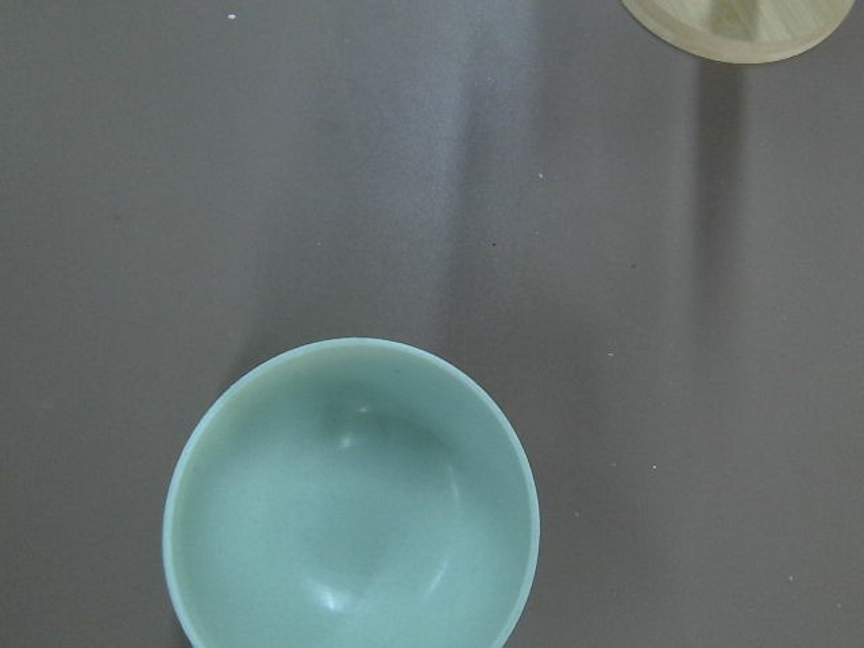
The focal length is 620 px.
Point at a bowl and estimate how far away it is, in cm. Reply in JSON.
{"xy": [353, 505], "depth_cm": 27.6}
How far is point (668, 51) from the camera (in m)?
0.335
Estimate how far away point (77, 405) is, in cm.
28.3
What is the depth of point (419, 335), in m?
0.297
